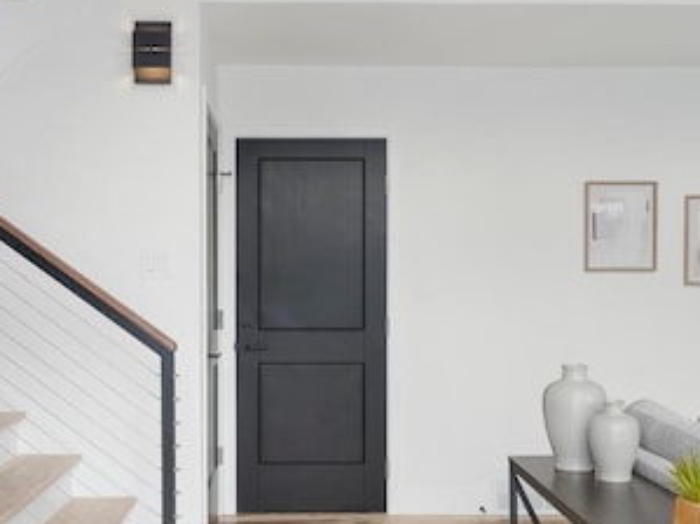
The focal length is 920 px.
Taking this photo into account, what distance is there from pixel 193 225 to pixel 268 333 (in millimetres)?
1317

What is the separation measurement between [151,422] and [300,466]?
56.1 inches

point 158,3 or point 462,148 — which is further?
point 462,148

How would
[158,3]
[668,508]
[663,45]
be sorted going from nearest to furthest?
1. [668,508]
2. [158,3]
3. [663,45]

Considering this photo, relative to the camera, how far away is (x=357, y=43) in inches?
196

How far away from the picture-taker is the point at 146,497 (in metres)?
4.14

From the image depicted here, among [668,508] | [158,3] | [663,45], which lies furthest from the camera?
[663,45]

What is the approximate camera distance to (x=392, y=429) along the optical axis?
545cm

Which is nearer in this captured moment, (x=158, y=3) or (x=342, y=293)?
(x=158, y=3)

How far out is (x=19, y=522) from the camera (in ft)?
10.6

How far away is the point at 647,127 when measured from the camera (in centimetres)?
568

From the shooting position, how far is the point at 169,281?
4.24 meters

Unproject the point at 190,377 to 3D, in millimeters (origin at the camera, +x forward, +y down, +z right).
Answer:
(4217, 538, -740)

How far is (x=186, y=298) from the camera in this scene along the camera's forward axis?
424 cm

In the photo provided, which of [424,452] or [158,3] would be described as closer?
[158,3]

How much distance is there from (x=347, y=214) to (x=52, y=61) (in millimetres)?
1929

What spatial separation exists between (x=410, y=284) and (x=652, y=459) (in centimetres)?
276

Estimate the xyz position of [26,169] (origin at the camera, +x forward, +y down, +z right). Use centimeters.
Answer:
(428, -42, -150)

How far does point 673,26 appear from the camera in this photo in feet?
15.6

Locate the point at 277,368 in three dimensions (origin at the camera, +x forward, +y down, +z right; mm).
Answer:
(5414, 634, -432)

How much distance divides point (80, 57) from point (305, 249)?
5.74ft

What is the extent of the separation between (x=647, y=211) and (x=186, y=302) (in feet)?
9.62

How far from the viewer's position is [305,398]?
541 centimetres
